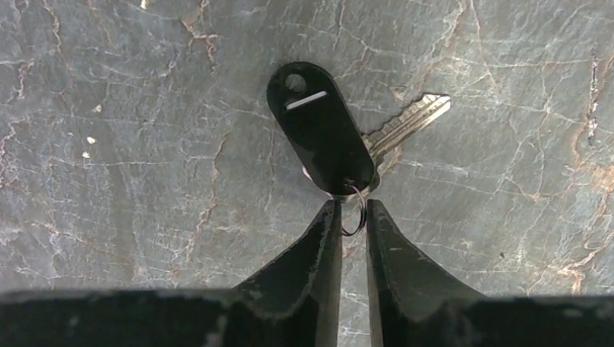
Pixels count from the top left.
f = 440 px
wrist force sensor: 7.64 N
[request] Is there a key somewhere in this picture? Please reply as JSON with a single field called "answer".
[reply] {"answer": "yes"}
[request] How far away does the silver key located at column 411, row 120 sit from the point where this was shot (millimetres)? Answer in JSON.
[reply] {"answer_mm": 134}
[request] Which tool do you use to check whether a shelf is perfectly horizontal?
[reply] A spirit level
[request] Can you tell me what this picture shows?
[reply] A dark gripper reaches toward a metal key and a black tag joined by a ring, lying on a cracked grey surface.
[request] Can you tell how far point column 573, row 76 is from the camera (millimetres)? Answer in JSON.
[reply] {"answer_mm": 117}
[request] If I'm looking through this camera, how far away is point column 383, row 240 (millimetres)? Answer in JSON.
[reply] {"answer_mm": 104}
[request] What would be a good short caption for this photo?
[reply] Gripper at a tagged key's ring
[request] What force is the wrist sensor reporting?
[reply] The wrist sensor is reporting 7.64 N.
